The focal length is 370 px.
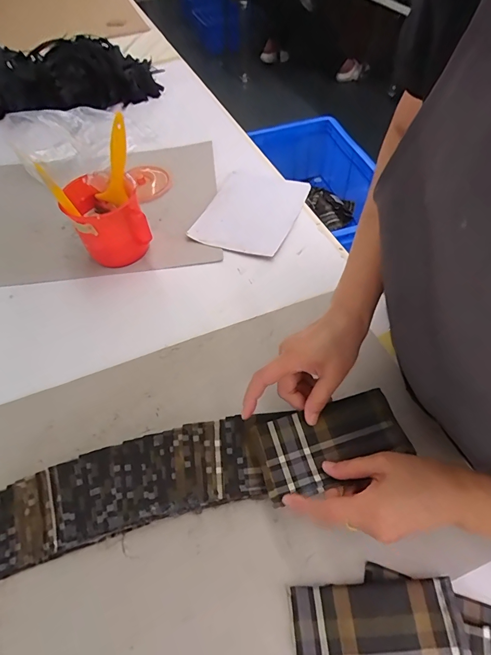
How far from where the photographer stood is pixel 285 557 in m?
0.38

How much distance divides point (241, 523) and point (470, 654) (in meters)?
0.23

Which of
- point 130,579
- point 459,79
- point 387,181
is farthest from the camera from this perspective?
point 130,579

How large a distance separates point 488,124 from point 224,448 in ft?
1.19

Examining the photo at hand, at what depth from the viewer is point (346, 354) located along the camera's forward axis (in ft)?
1.24

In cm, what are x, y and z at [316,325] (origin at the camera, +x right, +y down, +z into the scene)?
(7.4, -0.2, 38.9)

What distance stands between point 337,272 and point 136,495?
0.42 meters

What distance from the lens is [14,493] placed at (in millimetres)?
411

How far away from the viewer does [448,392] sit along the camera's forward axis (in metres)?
0.34

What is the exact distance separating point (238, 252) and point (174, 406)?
27.7cm

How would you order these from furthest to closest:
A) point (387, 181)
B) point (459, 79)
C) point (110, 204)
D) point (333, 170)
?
point (333, 170) → point (110, 204) → point (387, 181) → point (459, 79)

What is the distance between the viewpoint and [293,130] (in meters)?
1.20

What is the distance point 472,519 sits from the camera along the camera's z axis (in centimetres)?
29.6

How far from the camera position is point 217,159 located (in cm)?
78.9

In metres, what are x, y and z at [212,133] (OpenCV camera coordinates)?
(-0.075, -0.438, 0.845)

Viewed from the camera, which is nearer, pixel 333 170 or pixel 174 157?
pixel 174 157

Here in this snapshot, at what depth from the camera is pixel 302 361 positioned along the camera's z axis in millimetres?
373

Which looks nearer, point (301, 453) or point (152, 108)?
point (301, 453)

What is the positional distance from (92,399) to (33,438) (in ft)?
0.26

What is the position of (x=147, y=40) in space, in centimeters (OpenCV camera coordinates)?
(-32.0, -93.9, 122.4)

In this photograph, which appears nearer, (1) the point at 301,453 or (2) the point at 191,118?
(1) the point at 301,453

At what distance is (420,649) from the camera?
32.8 centimetres

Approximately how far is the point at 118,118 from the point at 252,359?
1.275 feet
